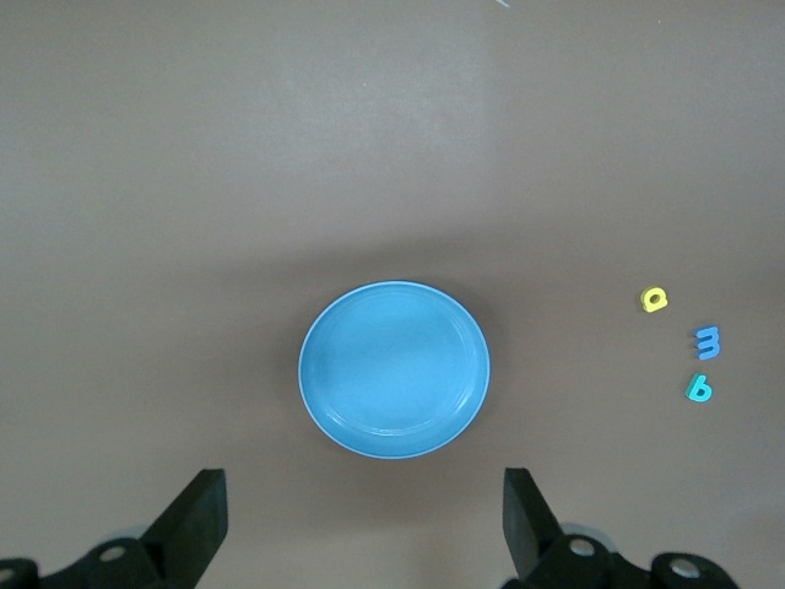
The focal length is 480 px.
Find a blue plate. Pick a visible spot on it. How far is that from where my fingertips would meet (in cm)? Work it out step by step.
Where the fingertips would meet: at (366, 479), depth ≈ 16.4 cm
Blue plate: at (396, 362), depth ≈ 51.2 cm
Forward = object depth - fingertip depth = 51.2 - 16.4 = 34.8 cm
Right of the fingertips ≈ 1.1 cm
Down from the fingertips ≈ 0.5 cm
Straight-line distance = √(forward² + right² + down²) = √(34.8² + 1.1² + 0.5²) = 34.8 cm
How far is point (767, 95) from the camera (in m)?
0.465
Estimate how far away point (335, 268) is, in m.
0.486
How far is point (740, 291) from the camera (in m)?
0.517
